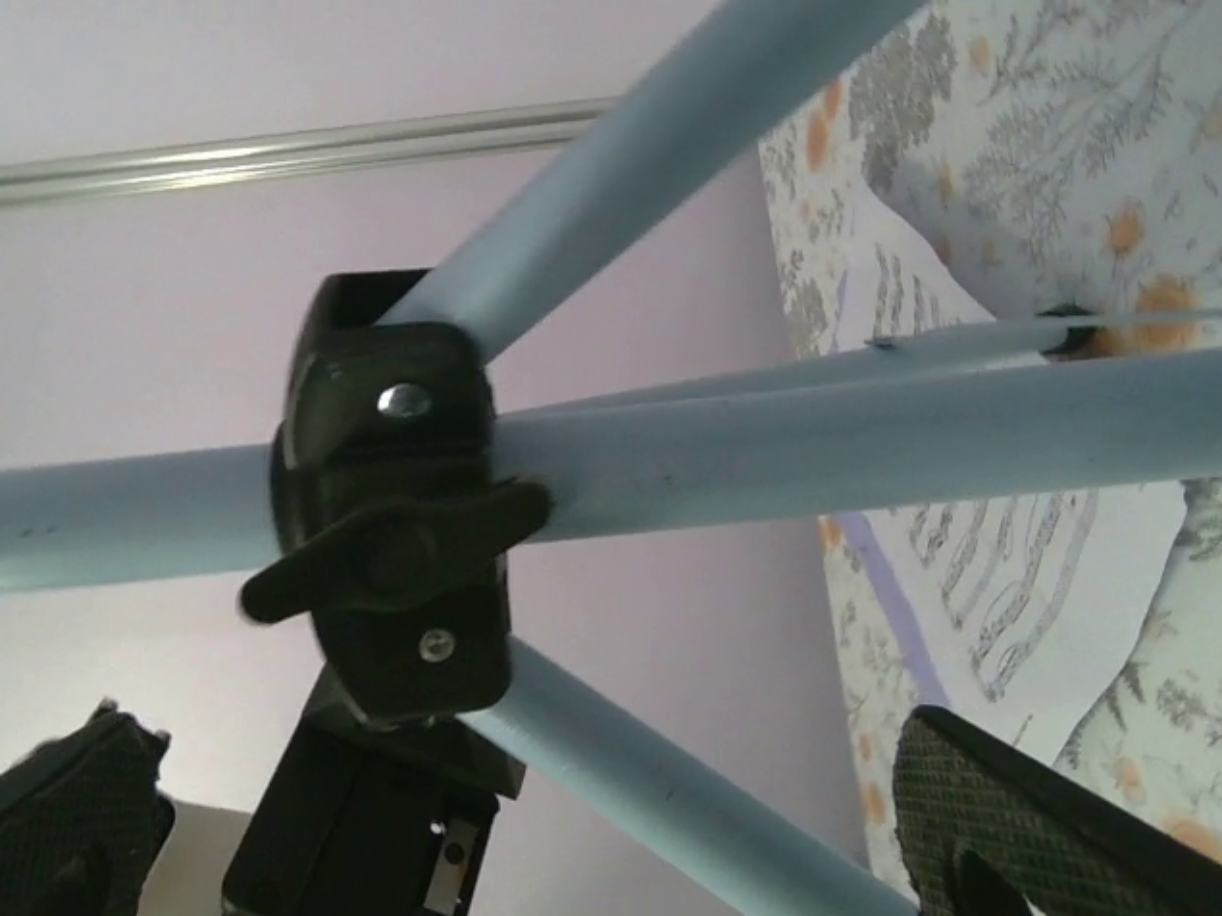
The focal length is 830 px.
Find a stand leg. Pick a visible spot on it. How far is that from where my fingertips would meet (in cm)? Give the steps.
Where the fingertips would meet: at (532, 763), depth: about 9.5 cm
Stand leg: at (689, 816), depth: about 10.9 cm
Forward = object depth - fingertip depth = 10.9 - 9.5 = 1.4 cm
Right of the fingertips: about 2.1 cm
Down from the fingertips: about 1.2 cm
Straight-line distance = sqrt(forward^2 + right^2 + down^2) = sqrt(1.4^2 + 2.1^2 + 1.2^2) = 2.8 cm
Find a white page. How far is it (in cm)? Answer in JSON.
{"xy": [1030, 572], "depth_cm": 38.8}
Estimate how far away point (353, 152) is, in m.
0.78
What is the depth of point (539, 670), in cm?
11.2
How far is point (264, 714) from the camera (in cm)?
71.0
